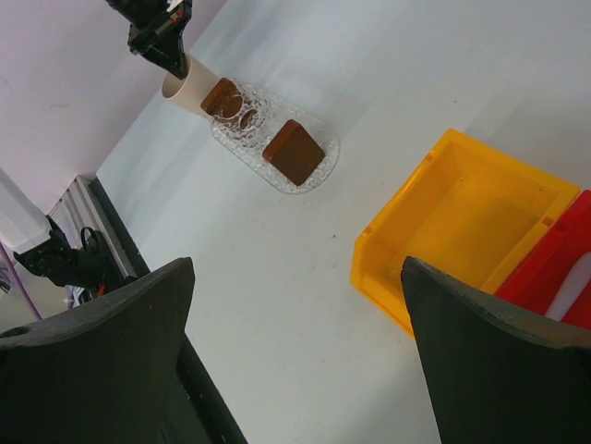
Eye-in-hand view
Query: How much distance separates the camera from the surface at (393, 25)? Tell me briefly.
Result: Somewhere near 20.4 in.
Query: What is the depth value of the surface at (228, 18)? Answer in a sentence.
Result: It's 29.3 in away.
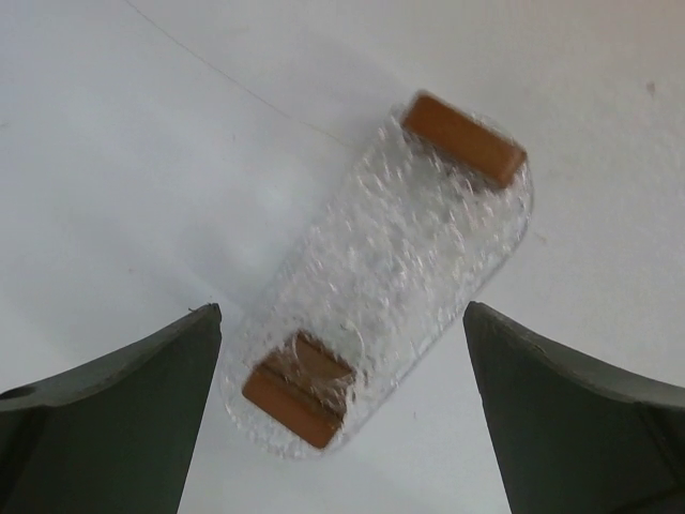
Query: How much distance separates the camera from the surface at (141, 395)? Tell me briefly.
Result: Somewhere near 3.8 in.
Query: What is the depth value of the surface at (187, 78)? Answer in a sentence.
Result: It's 11.8 in away.
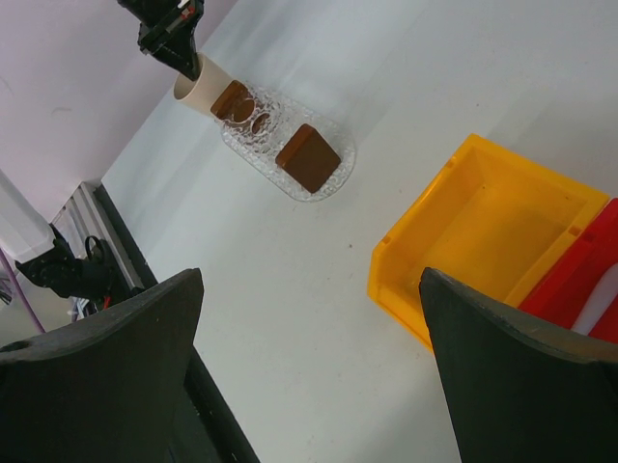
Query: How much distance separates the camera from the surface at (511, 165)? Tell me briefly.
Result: Somewhere near 12.4 in.
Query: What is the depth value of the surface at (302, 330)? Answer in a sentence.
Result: It's 17.5 in away.
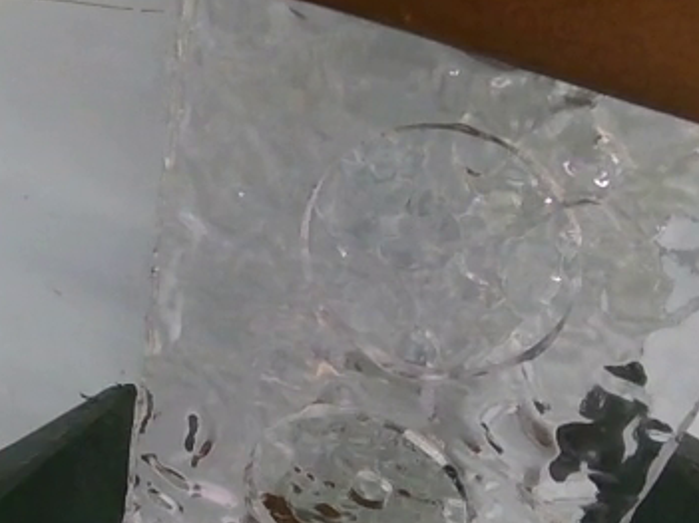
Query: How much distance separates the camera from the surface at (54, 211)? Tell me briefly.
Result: Somewhere near 8.0 in.
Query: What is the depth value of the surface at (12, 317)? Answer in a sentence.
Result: It's 8.8 in away.
